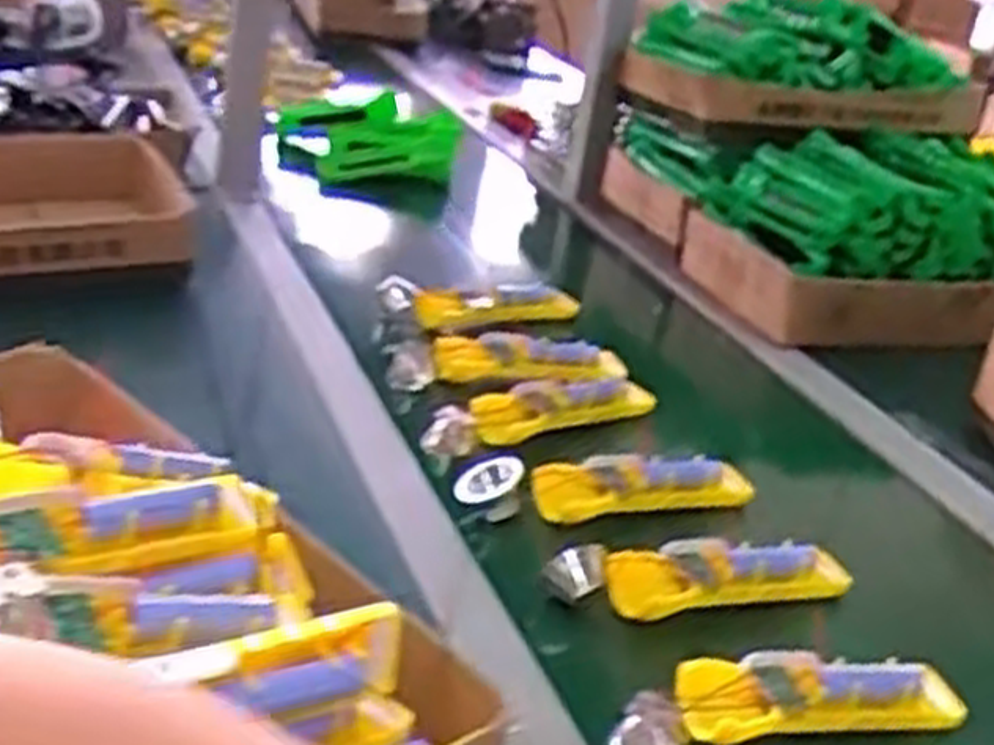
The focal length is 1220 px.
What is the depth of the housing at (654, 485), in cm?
88.5
